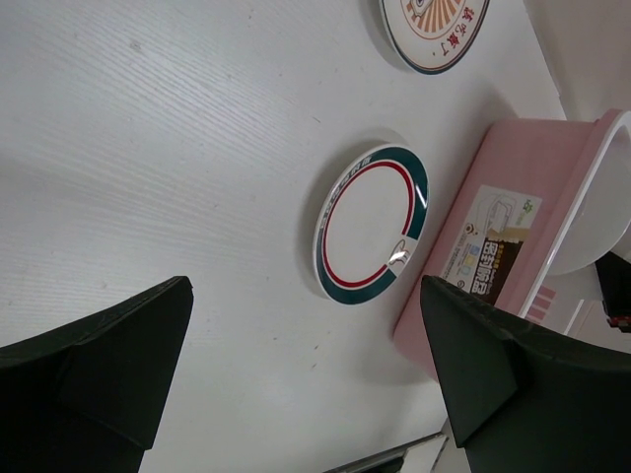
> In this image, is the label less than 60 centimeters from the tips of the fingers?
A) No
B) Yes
B
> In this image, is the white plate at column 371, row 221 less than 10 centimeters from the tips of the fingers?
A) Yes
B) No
B
